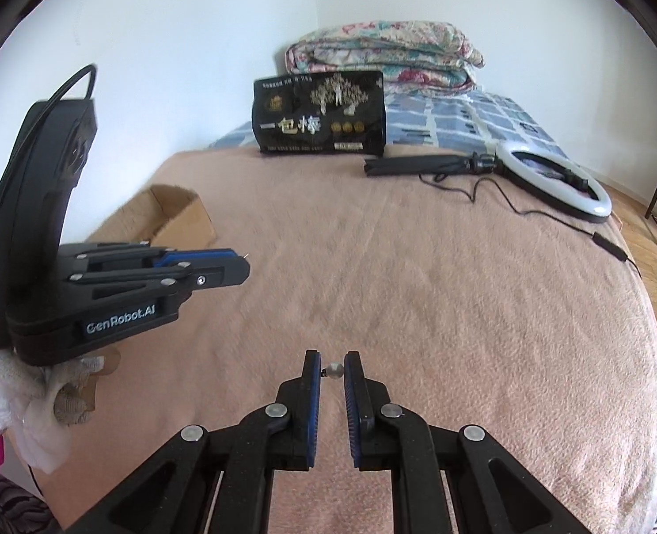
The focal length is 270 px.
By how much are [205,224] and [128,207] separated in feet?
0.570

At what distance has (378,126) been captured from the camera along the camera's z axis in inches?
15.40

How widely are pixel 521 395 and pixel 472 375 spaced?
0.046m

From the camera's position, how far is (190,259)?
0.143 meters

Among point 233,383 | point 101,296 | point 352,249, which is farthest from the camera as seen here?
point 352,249

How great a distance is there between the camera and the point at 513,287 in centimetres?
21.9

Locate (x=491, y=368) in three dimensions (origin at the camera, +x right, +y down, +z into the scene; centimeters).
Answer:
(12.6, 7.6, 17.1)

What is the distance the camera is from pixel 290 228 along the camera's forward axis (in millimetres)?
317

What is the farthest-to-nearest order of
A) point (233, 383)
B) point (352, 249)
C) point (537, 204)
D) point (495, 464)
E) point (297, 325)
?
point (537, 204) → point (352, 249) → point (297, 325) → point (233, 383) → point (495, 464)

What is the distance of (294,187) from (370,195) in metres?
0.113

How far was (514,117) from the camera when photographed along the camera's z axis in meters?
0.699

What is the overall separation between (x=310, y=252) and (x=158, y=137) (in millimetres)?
575

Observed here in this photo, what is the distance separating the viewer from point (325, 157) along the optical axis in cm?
44.3

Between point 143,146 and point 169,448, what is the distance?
69.4 cm

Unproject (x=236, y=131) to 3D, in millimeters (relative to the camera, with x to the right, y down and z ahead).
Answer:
(-289, -434, 749)

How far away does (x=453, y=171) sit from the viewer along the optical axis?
0.361 metres

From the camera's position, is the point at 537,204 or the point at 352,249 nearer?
the point at 352,249

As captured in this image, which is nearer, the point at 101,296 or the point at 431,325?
the point at 101,296

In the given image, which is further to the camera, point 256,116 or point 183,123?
point 183,123

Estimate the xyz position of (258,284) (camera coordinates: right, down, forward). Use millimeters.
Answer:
(-69, 17, 261)

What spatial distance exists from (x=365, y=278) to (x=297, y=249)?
8.4 centimetres

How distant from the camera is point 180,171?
20.33 inches

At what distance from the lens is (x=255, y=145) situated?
0.537 meters
